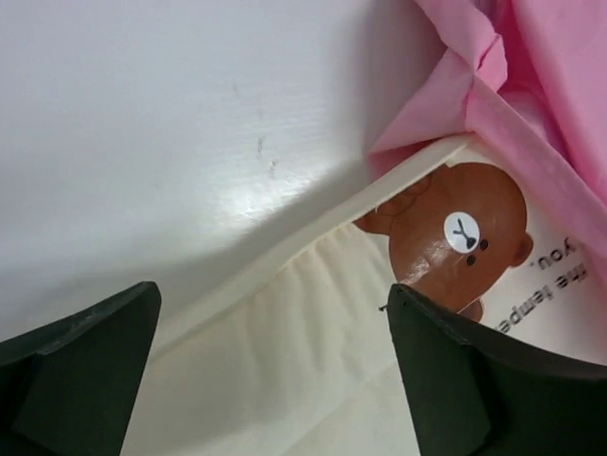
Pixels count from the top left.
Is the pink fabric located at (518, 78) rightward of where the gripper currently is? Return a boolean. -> true
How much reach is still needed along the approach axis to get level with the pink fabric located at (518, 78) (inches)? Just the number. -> 6.3
